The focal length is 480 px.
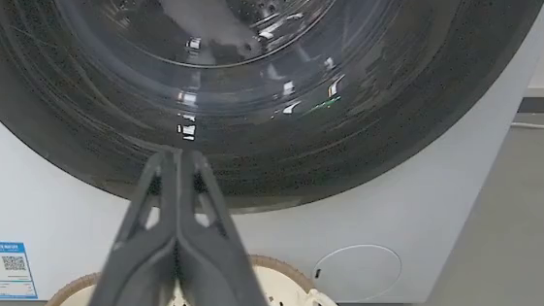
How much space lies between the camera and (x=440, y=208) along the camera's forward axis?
0.592 m

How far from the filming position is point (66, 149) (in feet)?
1.413

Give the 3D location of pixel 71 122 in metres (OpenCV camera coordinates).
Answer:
(-0.188, -0.027, 0.422)

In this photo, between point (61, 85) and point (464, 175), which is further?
point (464, 175)

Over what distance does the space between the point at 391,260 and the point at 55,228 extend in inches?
16.54

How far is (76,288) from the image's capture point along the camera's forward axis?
1.608ft

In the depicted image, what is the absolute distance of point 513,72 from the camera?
1.615 feet

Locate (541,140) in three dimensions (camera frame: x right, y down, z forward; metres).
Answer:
(0.582, -0.028, 1.139)

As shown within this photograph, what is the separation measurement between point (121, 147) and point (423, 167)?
32.5cm

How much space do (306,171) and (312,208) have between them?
0.100 metres

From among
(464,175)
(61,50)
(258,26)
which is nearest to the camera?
(61,50)

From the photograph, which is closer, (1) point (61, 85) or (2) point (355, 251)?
(1) point (61, 85)

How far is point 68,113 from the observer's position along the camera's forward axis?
417 millimetres

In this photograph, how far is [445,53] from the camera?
42.7cm

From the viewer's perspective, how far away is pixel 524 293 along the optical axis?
781 millimetres

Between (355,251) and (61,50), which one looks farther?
(355,251)

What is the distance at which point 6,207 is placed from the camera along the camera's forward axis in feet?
1.654

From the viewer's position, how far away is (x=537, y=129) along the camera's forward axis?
1179mm

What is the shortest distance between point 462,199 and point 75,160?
43.4 cm

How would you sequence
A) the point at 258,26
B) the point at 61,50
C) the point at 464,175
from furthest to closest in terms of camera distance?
1. the point at 464,175
2. the point at 258,26
3. the point at 61,50

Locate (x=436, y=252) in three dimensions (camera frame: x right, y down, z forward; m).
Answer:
(0.202, 0.124, 0.640)

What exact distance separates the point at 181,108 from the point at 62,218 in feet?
0.666

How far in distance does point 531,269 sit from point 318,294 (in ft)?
1.536
